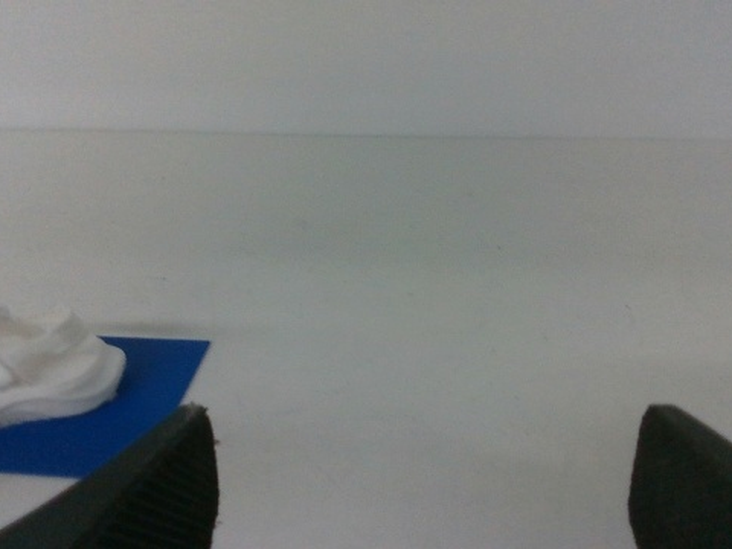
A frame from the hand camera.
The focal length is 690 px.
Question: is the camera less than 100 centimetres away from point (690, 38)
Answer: yes

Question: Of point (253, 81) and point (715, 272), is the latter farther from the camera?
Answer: no

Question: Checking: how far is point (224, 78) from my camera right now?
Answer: about 61.3 centimetres

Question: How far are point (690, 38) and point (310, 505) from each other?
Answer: about 45.5 centimetres

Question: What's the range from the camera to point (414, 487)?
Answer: about 32.2 centimetres

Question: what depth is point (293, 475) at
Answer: about 33.2 centimetres

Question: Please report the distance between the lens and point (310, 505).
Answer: about 31.7 centimetres

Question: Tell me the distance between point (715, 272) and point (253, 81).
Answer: about 40.3 centimetres

